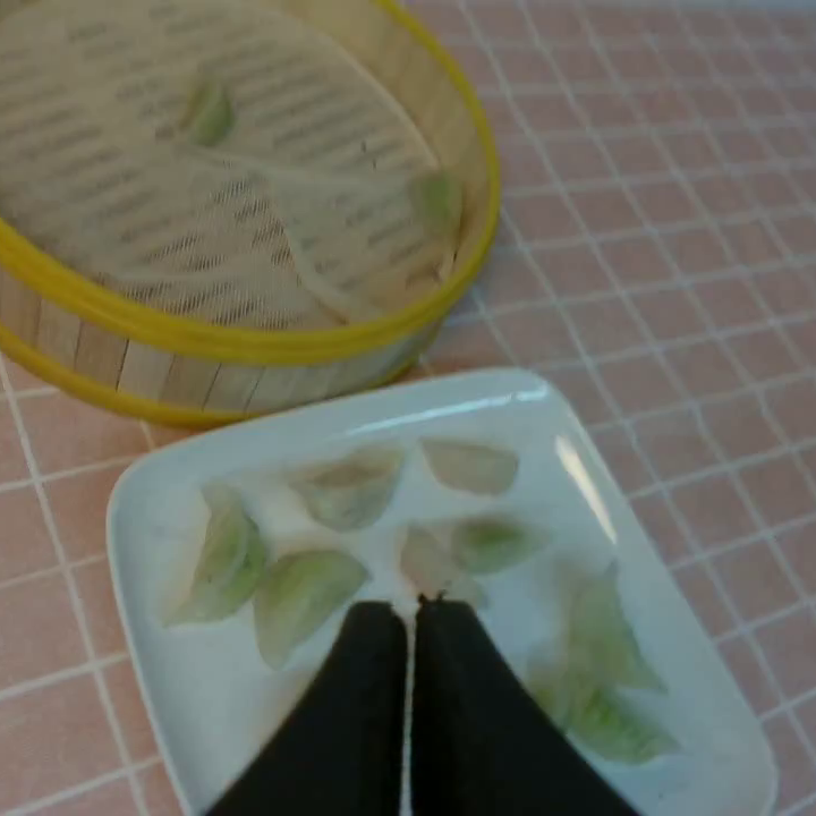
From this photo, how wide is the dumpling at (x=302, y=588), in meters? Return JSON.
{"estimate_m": 0.031}
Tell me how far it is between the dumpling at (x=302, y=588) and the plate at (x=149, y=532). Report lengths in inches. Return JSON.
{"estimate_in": 2.5}
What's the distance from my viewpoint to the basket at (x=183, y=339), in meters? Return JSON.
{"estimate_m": 0.390}
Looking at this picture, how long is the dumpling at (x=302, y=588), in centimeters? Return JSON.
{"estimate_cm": 5.1}
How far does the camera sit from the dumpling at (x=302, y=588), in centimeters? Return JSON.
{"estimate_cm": 40.5}
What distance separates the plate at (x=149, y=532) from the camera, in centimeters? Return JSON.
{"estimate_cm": 39.2}
